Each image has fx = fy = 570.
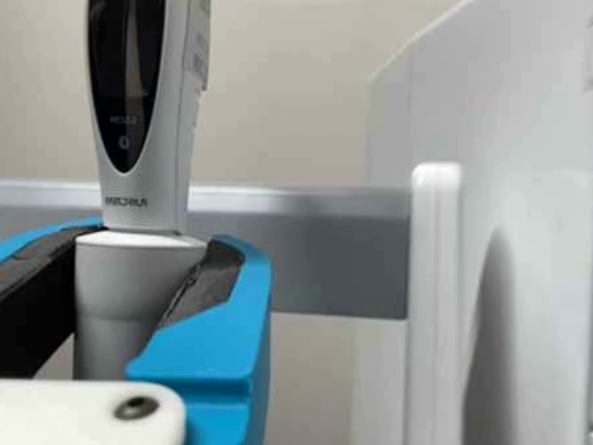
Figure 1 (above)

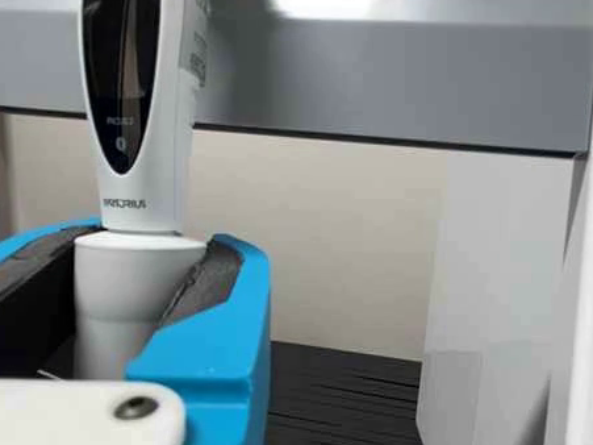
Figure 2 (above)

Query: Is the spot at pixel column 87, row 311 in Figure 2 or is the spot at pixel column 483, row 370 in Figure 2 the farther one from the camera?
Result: The spot at pixel column 483, row 370 in Figure 2.
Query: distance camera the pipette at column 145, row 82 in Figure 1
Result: Approximately 11.7 cm.
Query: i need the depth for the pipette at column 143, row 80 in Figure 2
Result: Approximately 11.6 cm.
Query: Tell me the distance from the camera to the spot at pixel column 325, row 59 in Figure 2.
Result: Approximately 19.1 cm.
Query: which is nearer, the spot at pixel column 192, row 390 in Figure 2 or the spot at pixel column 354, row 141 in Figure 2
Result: The spot at pixel column 192, row 390 in Figure 2.
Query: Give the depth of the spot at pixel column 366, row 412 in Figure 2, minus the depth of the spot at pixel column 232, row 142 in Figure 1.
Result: -34.9 cm.
